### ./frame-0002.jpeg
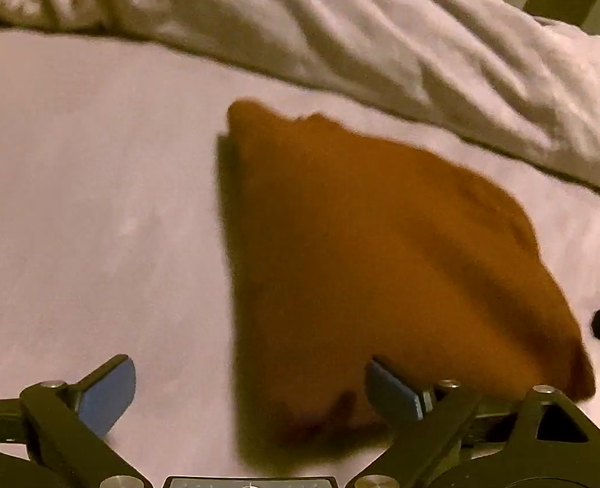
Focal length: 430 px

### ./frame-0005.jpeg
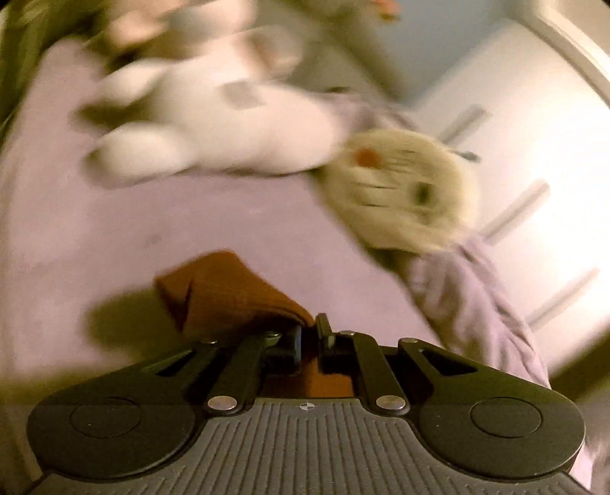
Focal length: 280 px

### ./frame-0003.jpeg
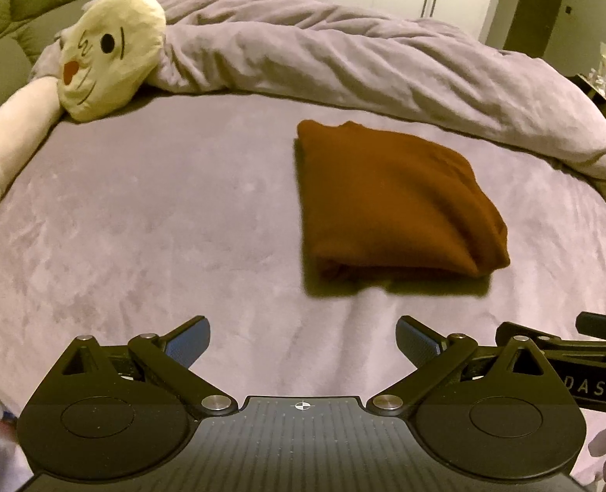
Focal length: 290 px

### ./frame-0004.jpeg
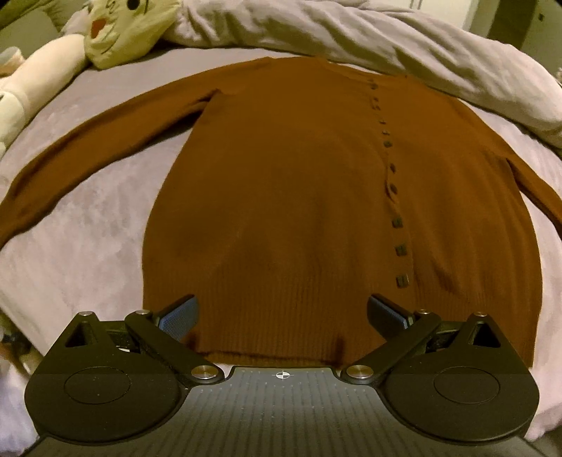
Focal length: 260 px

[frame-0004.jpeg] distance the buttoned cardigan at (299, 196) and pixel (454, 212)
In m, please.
0.168

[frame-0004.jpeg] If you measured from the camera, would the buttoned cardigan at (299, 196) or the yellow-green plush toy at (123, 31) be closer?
buttoned cardigan

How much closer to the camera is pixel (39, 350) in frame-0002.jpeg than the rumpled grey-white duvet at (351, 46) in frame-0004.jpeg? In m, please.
0.240

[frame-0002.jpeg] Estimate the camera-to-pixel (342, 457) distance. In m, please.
0.203

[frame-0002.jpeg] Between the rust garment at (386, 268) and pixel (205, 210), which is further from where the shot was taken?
pixel (205, 210)

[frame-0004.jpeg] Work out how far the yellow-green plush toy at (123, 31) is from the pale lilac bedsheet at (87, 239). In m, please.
0.515

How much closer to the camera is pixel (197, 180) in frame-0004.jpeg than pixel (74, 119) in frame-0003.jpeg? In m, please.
0.207

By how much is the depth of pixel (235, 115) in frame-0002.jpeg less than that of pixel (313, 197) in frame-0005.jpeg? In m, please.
0.206

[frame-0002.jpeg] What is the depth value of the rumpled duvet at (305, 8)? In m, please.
0.405

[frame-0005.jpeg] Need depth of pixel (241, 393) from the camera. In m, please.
0.063

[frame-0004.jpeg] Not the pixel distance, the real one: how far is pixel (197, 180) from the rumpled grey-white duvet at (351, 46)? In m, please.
0.443

